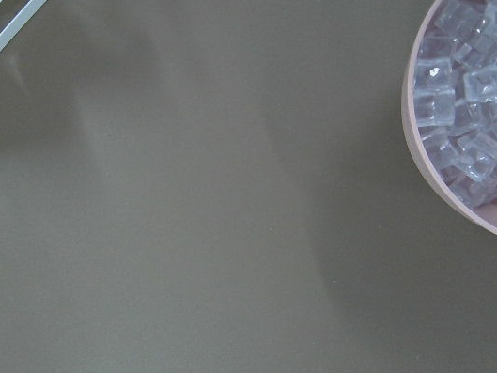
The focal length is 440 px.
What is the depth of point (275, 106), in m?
0.372
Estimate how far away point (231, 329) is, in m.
0.375
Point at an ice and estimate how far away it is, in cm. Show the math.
Location: (434, 105)
Opposite edges: (415, 108), (454, 106)
Size in the image = sqrt((454 - 415)^2 + (108 - 106)^2) = 39 px
Physical size: about 2.7 cm
Distance = focal length * physical size / size in the image = 440 * 2.7 / 39 = 30.5 cm
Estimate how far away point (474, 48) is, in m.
0.293
